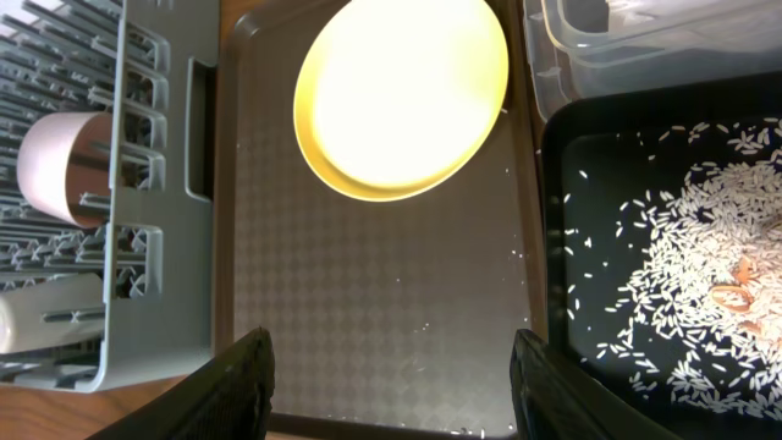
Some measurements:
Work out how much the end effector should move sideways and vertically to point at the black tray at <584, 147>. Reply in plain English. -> Adjust 131 mm right and 5 mm up.
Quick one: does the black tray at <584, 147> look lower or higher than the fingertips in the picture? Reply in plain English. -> The black tray at <584, 147> is higher in the picture.
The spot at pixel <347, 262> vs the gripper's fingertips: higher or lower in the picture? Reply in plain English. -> In the picture, the spot at pixel <347, 262> appears higher than the gripper's fingertips.
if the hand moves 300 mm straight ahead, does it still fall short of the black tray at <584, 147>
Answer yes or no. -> No
